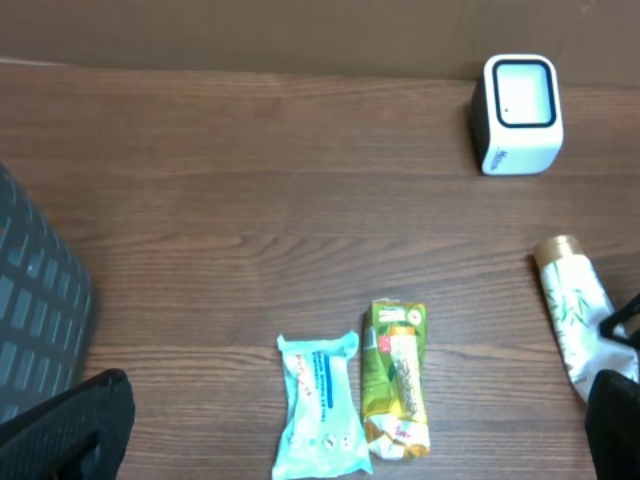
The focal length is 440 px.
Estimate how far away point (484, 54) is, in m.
0.576
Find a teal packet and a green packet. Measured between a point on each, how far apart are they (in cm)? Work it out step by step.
Teal packet: pixel (322, 452), depth ≈ 36.6 cm
Green packet: pixel (396, 319), depth ≈ 39.9 cm
Gap across the image ≈ 12.6 cm
Depth gap = 39.9 - 36.6 = 3.3 cm
Straight-line distance = sqrt(gap across the image^2 + depth gap^2) = sqrt(12.6^2 + 3.3^2) = 13.0 cm
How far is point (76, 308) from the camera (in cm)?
36.4
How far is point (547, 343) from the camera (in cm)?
44.8
